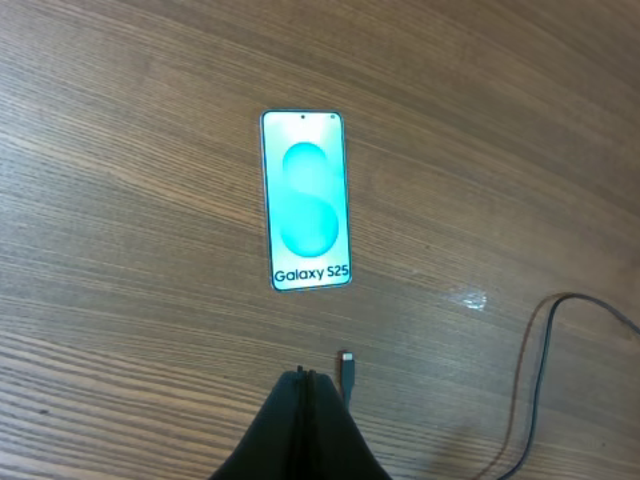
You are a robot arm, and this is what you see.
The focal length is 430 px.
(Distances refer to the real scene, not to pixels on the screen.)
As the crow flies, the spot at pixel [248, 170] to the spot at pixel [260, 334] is 13.3 cm.
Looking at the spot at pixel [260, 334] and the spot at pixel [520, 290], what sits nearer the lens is the spot at pixel [260, 334].
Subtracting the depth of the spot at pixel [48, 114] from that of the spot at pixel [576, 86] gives 16.1 cm.
